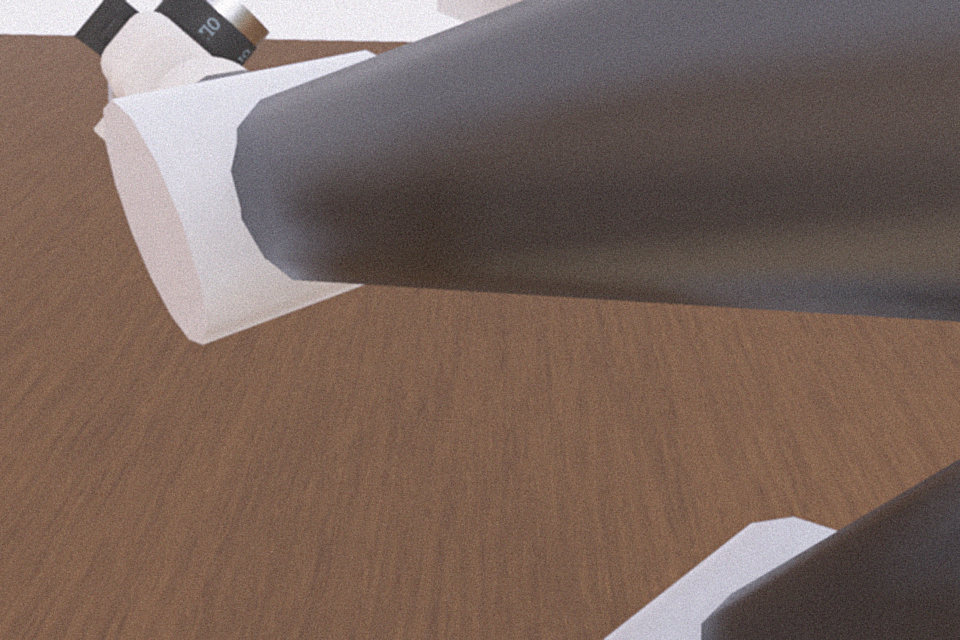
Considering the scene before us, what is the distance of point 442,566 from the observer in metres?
1.362

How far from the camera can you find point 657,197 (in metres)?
0.141

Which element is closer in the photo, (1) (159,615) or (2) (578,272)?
(2) (578,272)

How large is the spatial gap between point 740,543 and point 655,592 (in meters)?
1.115

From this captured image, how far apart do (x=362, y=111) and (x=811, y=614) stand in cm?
18.0

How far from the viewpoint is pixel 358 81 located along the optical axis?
0.228 m

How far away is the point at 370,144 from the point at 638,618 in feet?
0.628

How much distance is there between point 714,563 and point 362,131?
8.13 inches

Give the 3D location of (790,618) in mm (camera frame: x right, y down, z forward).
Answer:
(81, 78, 198)

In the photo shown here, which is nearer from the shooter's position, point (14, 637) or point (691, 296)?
point (691, 296)

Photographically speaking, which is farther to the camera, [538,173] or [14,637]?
[14,637]

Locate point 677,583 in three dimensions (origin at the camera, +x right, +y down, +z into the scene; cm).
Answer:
(7.6, 10.1, 29.0)

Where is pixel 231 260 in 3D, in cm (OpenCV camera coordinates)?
(-9.5, -2.3, 29.0)

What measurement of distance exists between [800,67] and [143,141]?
0.240 meters

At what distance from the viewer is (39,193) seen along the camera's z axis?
2.567 m

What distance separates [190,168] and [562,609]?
3.873ft

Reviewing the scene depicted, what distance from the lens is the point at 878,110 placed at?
108 mm

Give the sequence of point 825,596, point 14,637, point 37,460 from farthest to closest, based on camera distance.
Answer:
1. point 37,460
2. point 14,637
3. point 825,596

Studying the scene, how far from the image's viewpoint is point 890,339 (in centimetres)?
193.8

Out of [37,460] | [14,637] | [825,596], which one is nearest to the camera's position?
[825,596]

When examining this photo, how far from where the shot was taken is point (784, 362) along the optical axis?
185.6 cm

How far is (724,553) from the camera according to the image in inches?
11.64

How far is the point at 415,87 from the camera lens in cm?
19.8
